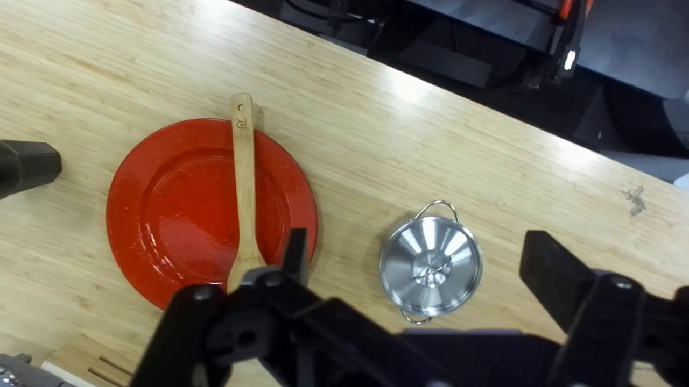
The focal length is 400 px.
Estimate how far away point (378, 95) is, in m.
0.481
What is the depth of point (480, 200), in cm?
50.6
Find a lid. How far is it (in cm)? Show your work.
Pixel: (431, 265)
Endpoints: (387, 293), (473, 236)
Size in the image = √((473 - 387)² + (293 - 236)²) = 103 px
Physical size ≈ 12.0 cm
Distance from the camera = focal length × physical size / size in the image = 400 × 12.0 / 103 = 46.6 cm
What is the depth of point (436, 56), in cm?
113.4
